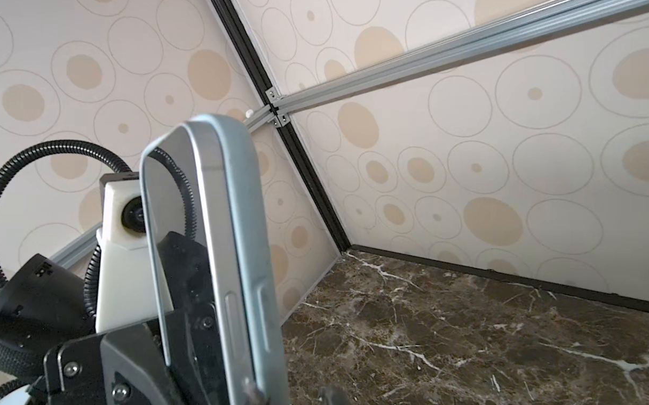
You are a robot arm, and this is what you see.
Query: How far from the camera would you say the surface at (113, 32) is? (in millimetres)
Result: I'd estimate 662 mm.
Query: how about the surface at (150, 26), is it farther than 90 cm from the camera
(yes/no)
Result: No.
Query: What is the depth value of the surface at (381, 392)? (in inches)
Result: Roughly 24.4 in from the viewpoint.
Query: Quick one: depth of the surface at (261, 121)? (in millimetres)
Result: 854 mm from the camera.
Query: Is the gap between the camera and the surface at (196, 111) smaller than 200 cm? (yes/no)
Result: Yes.
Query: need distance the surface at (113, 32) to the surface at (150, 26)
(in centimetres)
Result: About 7.4 cm, straight-line.
